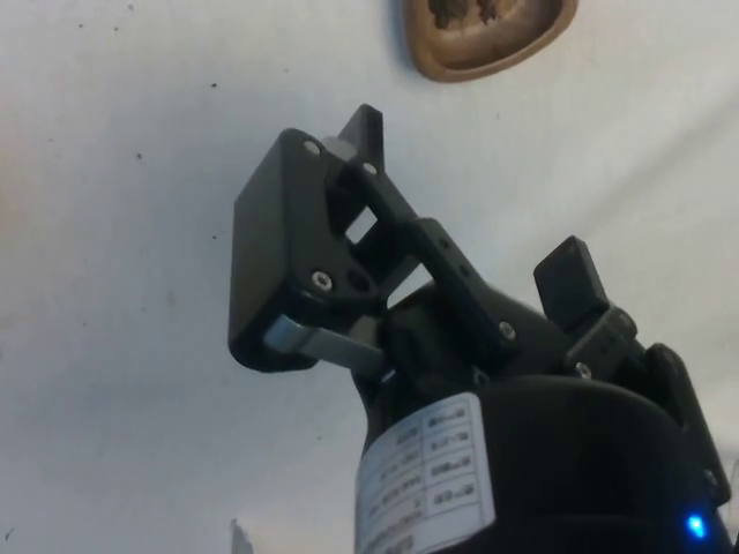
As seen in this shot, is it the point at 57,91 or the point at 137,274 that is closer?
the point at 57,91

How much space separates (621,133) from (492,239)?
0.09m

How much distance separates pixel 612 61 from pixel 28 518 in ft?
1.53

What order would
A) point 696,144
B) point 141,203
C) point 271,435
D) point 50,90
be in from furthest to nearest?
1. point 271,435
2. point 696,144
3. point 141,203
4. point 50,90

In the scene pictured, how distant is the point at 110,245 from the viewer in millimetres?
362

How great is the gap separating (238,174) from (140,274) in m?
0.08

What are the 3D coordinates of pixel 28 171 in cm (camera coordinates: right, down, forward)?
(-16.0, -5.5, 33.0)

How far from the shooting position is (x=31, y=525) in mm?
493

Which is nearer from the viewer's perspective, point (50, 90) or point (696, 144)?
point (50, 90)

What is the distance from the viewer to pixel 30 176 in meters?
0.33

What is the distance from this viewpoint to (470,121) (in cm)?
35.4

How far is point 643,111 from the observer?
367 mm

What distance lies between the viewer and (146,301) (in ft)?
1.27

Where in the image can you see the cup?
(490,34)

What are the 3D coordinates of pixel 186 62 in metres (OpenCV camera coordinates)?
(-0.081, -0.100, 0.311)

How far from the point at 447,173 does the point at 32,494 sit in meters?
0.35

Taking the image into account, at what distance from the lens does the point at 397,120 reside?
34.6 cm

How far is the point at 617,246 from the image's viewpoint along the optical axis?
0.42 m
